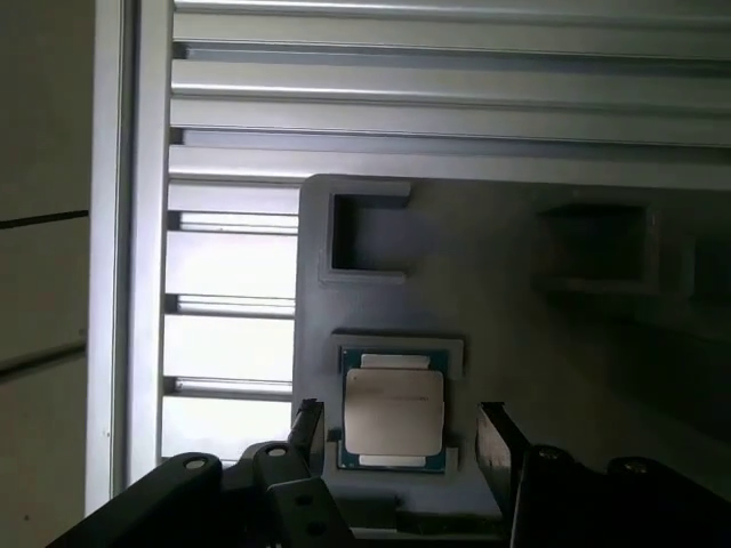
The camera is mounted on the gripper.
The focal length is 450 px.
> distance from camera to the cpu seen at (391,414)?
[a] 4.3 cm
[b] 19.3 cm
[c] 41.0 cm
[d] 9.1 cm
[b] 19.3 cm
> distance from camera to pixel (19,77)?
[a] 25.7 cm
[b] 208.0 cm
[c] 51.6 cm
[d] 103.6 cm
[d] 103.6 cm
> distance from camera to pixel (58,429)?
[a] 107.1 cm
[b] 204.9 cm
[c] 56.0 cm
[a] 107.1 cm
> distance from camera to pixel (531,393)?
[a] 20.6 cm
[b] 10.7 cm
[a] 20.6 cm
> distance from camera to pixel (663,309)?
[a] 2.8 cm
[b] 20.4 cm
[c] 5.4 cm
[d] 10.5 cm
[b] 20.4 cm
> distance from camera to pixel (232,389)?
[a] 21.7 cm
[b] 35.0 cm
[a] 21.7 cm
